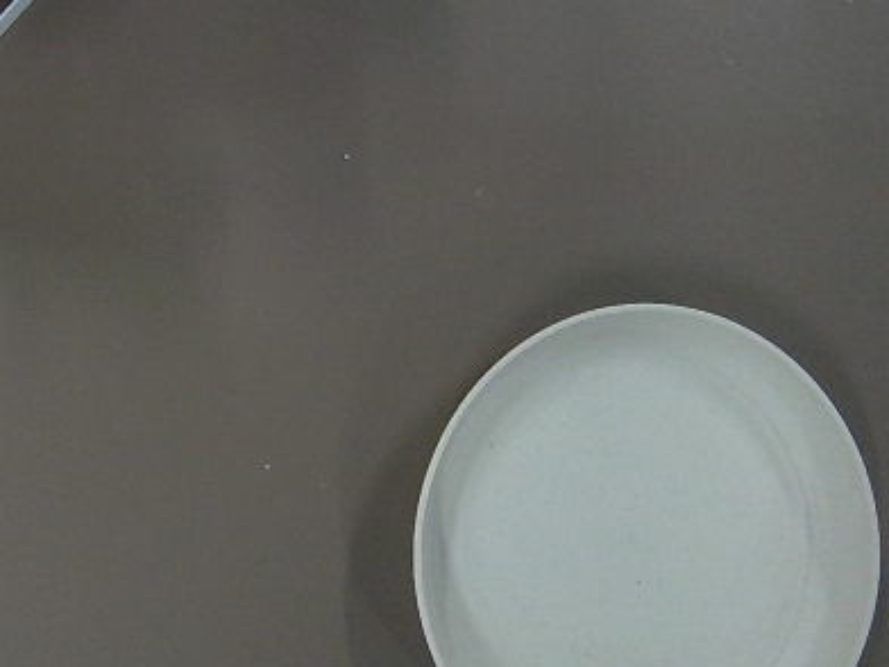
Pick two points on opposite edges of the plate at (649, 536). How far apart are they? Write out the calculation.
Physical span ≈ 20.4 cm
Opposite edges: (416, 551), (878, 551)
Span in pixels = 878 - 416 = 462 px
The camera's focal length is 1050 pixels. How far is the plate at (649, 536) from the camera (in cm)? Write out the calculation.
Distance from the camera = focal length * physical span / span in pixels = 1050 * 20.4 / 462 = 46.4 cm
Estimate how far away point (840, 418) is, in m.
0.461
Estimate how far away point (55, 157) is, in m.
0.437
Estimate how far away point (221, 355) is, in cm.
43.8
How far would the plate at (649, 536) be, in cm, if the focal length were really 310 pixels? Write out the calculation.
Distance from the camera = focal length * physical span / span in pixels = 310 * 20.4 / 462 = 13.7 cm
